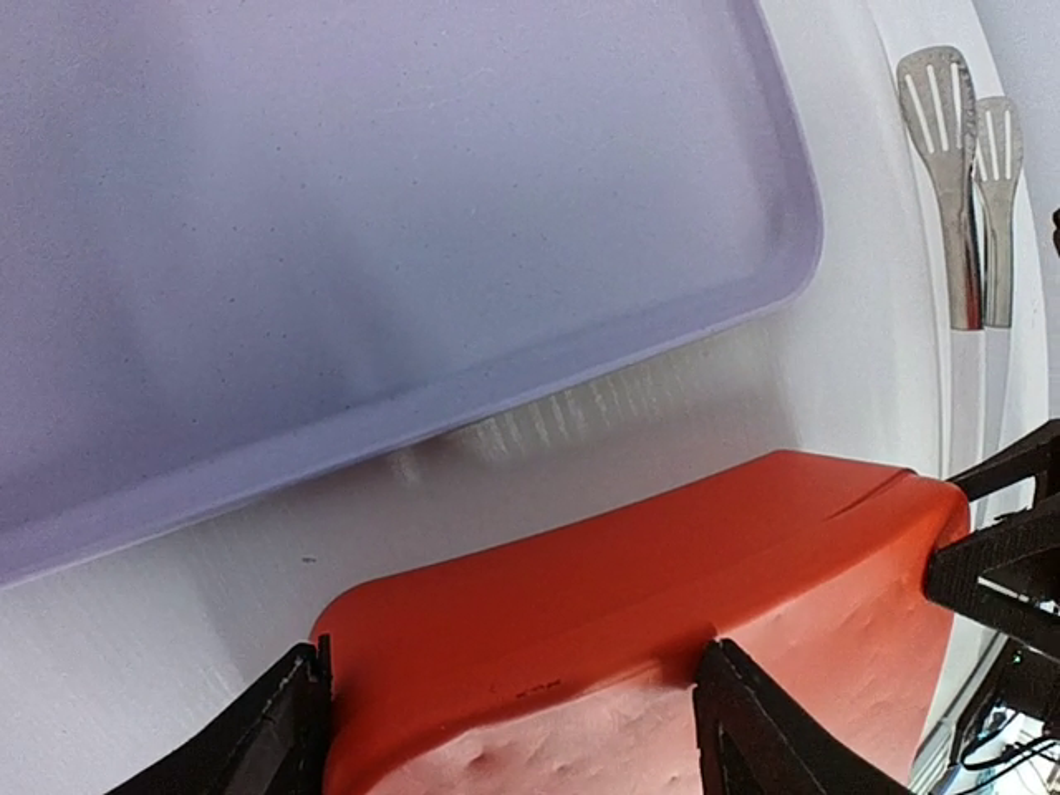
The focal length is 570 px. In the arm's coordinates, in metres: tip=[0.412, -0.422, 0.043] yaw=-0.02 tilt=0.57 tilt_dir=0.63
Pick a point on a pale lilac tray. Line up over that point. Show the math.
Pale lilac tray: at (318, 232)
Going straight down, the gripper lands at: (512, 680)
Gap right in the picture ≈ -0.025 m
Gap up in the picture ≈ 0.083 m
Picture right, in the arm's axes = (cos(yaw), sin(yaw)) = (cos(-0.02), sin(-0.02)) = (1.000, -0.020)
Picture up, in the arm's axes = (-sin(yaw), cos(yaw)) = (0.020, 1.000)
Move = gap right × picture right + gap up × picture up = -0.025 × (1.000, -0.020) + 0.083 × (0.020, 1.000) = (-0.023, 0.084) m
New position = tip + move = (0.412, -0.422) + (-0.023, 0.084) = (0.389, -0.338) m
Length of the move = √((-0.023)² + 0.084²) = 0.087 m
Lined up before the move (within 0.02 m)? 0.087 ≥ 0.02, so no
